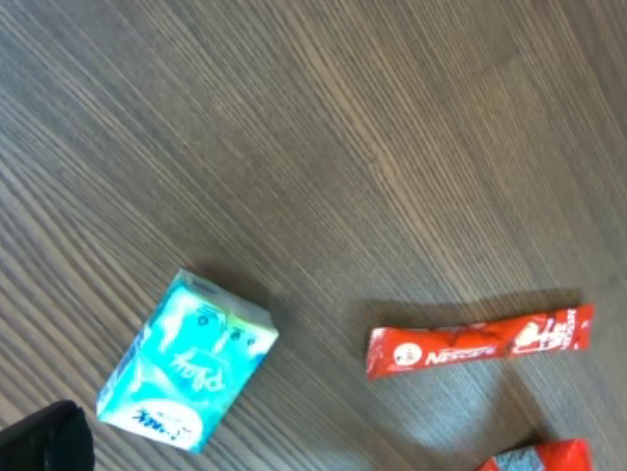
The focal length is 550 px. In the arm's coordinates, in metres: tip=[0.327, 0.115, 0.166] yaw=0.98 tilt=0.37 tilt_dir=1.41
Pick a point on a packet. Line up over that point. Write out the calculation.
Packet: at (207, 334)
Going straight down, the gripper lands at: (235, 198)
Error right in the image ≈ -0.018 m
Error up in the image ≈ -0.054 m
Image right, in the arm's axes = (cos(yaw), sin(yaw)) = (cos(0.98), sin(0.98)) = (0.557, 0.830)
Image up, in the arm's axes = (-sin(yaw), cos(yaw)) = (-0.830, 0.557)
Move = error right × image right + error up × image up = -0.018 × (0.557, 0.830) + (-0.054) × (-0.830, 0.557) = (0.035, -0.045) m
New position = tip + move = (0.327, 0.115) + (0.035, -0.045) = (0.362, 0.070) m
Distance to move = √(0.035² + (-0.045)²) = 0.057 m
Lined up before the move (within 0.02 m)? 0.057 ≥ 0.02, so no
